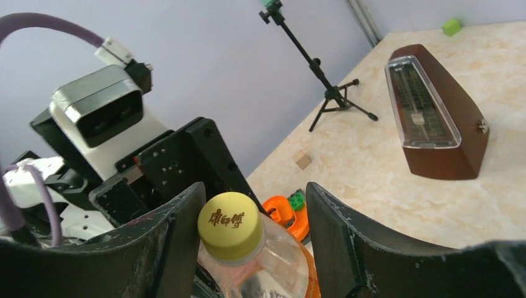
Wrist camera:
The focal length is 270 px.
Suppose the wrist-camera picture is spun 180 degrees. Of the yellow cap @ (229,225) or the metronome @ (434,124), which ends up closer to the image's top?
a) the yellow cap b) the metronome
Answer:
a
If a reach ended at the metronome @ (434,124) instead of the yellow cap @ (229,225), which way must the arm go to fix it, left or right?
a) left b) right
Answer:
a
For someone standing opposite the camera and facing it, is the metronome @ (434,124) to their right or left of the yellow cap @ (229,225)?
a) right b) left
Answer:
b
